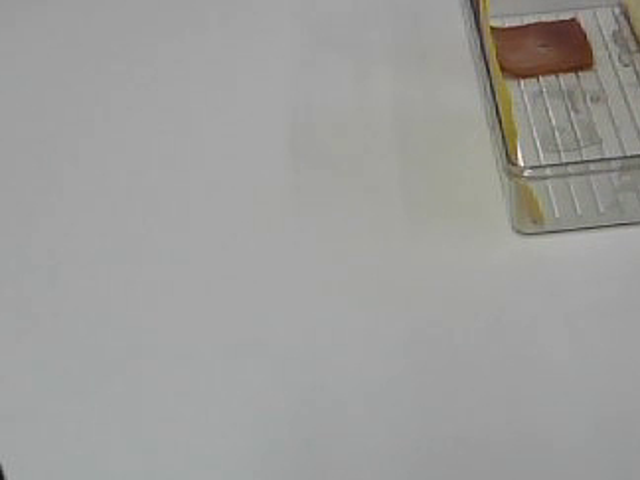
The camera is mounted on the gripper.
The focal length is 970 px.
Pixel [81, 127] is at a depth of 548 millimetres.
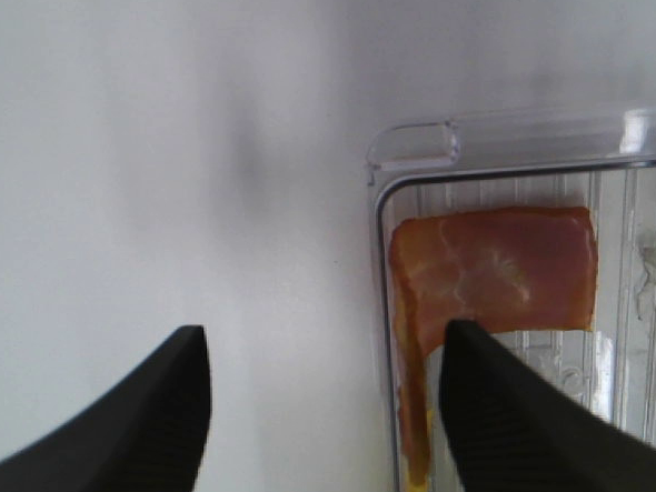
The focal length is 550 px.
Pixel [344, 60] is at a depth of 167 millimetres.
